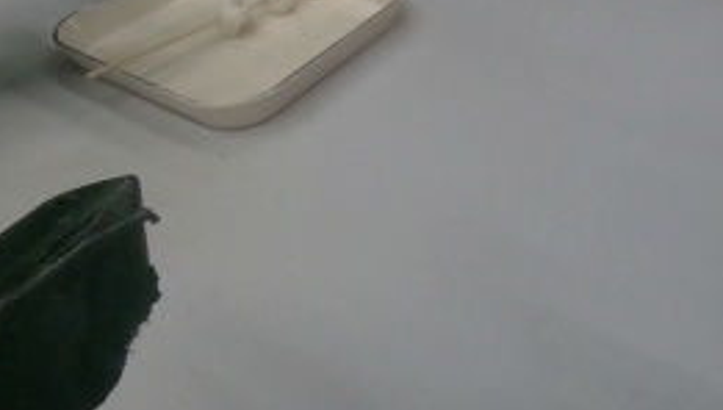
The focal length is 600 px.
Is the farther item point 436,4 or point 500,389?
point 436,4

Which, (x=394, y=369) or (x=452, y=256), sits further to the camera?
(x=452, y=256)

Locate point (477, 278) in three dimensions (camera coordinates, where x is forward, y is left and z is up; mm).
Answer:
(202, -39, -24)

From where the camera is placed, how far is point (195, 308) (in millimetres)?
203

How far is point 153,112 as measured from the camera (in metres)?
0.29

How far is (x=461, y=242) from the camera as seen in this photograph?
21.4cm

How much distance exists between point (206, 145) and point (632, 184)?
0.581ft

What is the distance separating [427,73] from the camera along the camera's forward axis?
293 mm

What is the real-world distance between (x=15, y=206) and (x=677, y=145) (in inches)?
10.63

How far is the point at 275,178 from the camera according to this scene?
0.807ft

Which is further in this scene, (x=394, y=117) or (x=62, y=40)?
(x=62, y=40)

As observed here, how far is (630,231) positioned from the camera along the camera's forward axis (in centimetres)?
21.1

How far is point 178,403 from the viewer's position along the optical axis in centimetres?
17.9

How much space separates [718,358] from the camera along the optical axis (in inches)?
6.85

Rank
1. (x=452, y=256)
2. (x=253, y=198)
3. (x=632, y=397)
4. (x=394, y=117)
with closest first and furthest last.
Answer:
(x=632, y=397) < (x=452, y=256) < (x=253, y=198) < (x=394, y=117)

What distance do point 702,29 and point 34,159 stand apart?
1.095ft

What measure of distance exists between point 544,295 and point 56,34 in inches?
10.82

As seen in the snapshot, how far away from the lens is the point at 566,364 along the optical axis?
17.7 cm

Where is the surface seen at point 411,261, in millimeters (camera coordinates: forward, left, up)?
(210, -17, -19)

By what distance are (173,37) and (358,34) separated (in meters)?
0.11

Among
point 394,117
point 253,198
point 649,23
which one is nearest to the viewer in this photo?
point 253,198

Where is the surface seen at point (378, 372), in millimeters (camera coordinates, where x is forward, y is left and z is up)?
(181, -5, -49)
